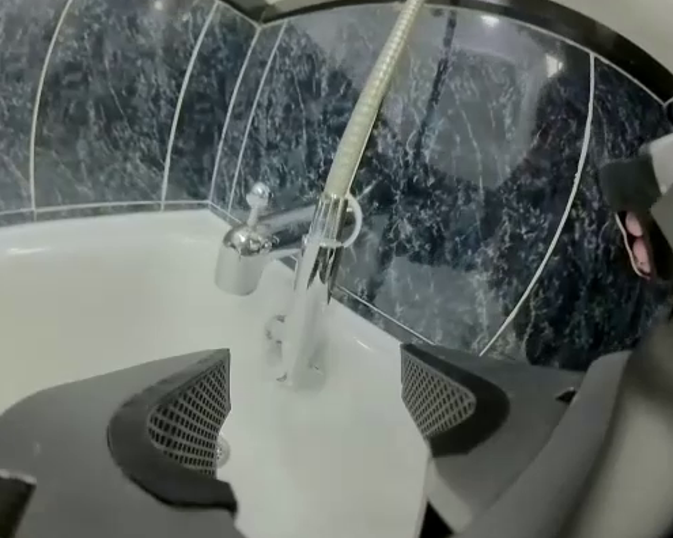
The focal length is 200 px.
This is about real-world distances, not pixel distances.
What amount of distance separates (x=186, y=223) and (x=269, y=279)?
0.204m

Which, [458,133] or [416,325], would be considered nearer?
[458,133]

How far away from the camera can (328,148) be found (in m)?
0.241

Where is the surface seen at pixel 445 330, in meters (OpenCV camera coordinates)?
(0.130, 0.075, 0.231)

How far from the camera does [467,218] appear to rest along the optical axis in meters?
0.193

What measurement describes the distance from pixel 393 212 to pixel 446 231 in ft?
0.203

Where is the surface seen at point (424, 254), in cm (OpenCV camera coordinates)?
(9.9, -1.5, 22.3)

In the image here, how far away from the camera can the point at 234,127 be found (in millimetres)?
308

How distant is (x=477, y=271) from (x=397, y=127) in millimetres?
181

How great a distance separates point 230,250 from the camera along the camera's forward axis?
0.148 meters

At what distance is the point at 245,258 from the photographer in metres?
0.151

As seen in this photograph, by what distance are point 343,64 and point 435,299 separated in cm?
32.6

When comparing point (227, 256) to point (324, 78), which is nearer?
point (227, 256)

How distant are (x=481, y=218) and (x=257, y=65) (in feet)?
1.442

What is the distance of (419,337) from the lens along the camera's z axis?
0.803 ft

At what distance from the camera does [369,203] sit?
23.7 cm

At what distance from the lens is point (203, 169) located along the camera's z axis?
334mm

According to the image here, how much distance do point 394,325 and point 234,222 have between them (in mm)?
334

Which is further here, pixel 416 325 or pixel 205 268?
pixel 205 268

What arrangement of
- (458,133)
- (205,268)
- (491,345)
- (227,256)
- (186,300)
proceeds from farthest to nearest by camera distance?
(205,268)
(186,300)
(491,345)
(458,133)
(227,256)

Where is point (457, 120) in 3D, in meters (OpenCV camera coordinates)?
(0.132, -0.152, 0.170)

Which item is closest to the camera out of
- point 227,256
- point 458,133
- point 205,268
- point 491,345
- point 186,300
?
point 227,256

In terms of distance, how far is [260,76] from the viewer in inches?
10.18
